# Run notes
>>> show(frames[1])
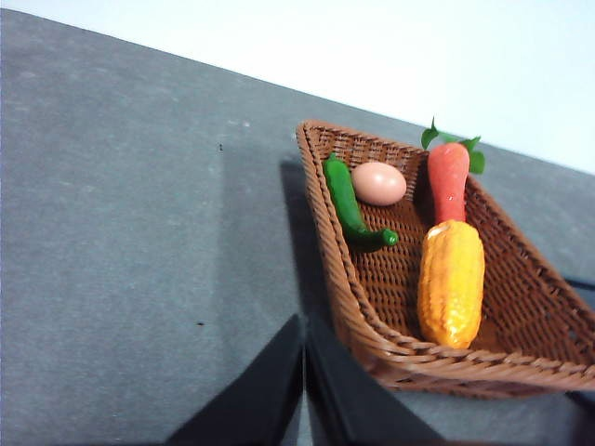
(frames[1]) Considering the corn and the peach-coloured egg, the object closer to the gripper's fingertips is the corn.
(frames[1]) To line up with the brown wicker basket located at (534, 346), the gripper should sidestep right.
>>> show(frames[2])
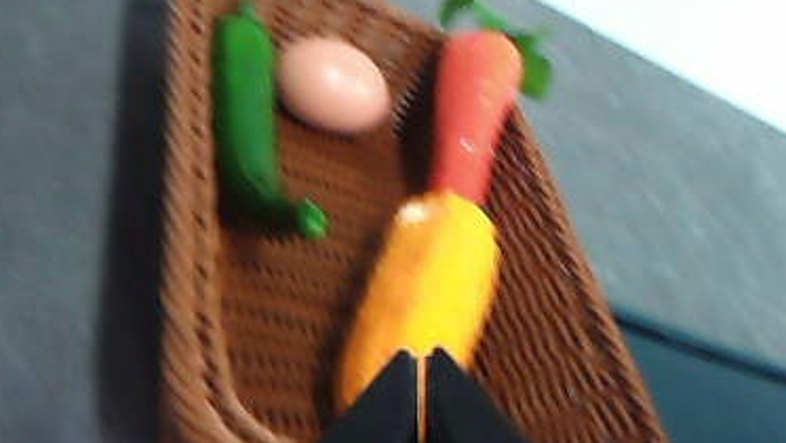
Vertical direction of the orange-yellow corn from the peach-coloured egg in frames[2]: down
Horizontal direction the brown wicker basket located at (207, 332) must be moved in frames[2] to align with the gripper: right.
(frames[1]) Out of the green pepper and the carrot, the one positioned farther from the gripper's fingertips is the carrot.
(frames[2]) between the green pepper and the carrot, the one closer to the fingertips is the green pepper.
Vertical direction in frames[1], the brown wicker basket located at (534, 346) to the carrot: up.
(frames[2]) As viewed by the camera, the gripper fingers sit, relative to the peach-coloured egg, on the right.
